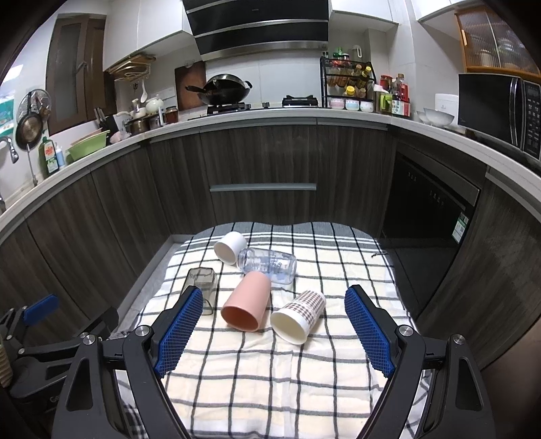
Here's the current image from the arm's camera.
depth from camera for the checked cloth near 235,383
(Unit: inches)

about 10.7 inches

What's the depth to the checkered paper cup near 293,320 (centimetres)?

about 30.9 centimetres

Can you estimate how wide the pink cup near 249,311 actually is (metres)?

about 0.066 metres

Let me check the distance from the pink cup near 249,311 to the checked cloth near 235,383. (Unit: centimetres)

about 13.0 centimetres

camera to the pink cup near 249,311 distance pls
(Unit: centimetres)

about 32.7 centimetres

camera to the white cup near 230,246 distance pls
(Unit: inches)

about 19.3 inches

